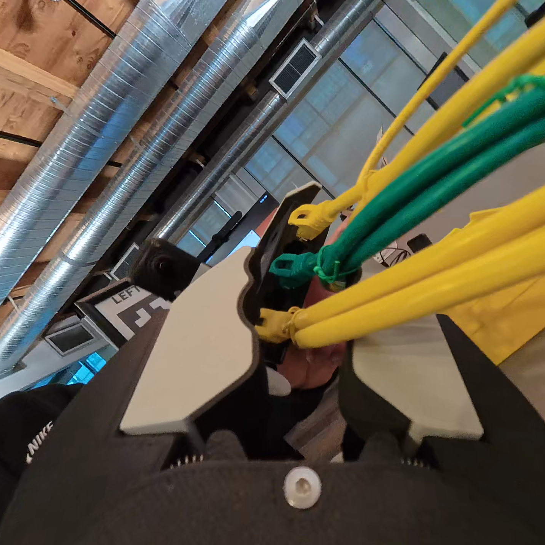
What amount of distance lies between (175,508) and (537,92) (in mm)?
96

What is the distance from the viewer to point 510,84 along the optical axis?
0.198 ft

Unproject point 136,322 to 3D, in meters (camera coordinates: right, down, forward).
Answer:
(-0.319, 0.121, 0.766)

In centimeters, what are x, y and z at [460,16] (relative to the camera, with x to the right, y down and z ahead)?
(251.2, -337.9, 390.6)

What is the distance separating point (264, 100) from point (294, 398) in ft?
15.480

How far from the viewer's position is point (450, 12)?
155.91 inches

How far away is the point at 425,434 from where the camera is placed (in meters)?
0.058

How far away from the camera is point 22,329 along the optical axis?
4016mm

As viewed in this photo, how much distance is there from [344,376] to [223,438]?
31mm

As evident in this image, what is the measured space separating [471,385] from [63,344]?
242.44 inches

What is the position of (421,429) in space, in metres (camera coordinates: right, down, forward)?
(0.030, 0.032, 0.059)

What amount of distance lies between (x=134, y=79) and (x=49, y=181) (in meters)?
1.100

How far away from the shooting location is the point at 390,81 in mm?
4616

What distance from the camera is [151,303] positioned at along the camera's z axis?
0.812 metres

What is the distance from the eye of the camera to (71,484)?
0.183 ft

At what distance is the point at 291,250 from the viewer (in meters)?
0.216

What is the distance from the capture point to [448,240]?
63mm
